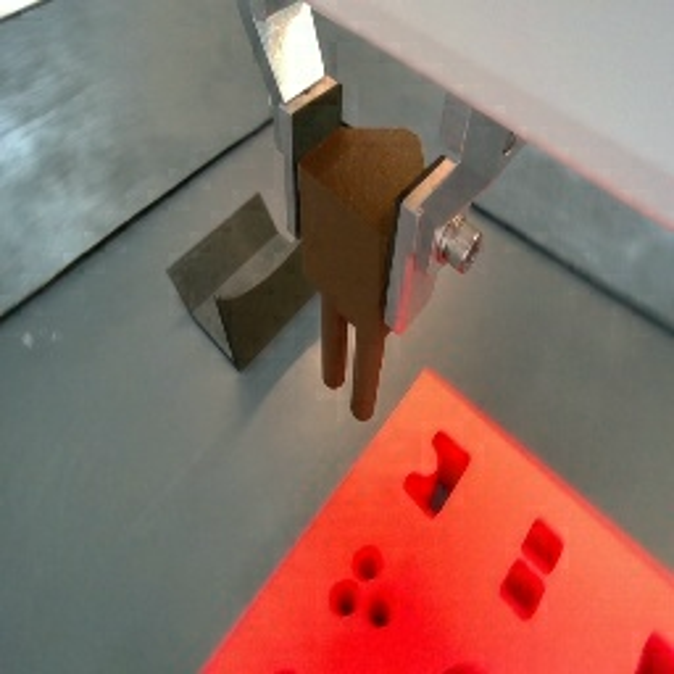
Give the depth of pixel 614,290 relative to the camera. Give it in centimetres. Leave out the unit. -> 39
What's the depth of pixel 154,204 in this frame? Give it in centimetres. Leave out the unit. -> 52
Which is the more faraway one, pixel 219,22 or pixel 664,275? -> pixel 219,22
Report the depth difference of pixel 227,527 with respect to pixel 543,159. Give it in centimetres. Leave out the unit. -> -11
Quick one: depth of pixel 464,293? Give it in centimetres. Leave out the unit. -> 41
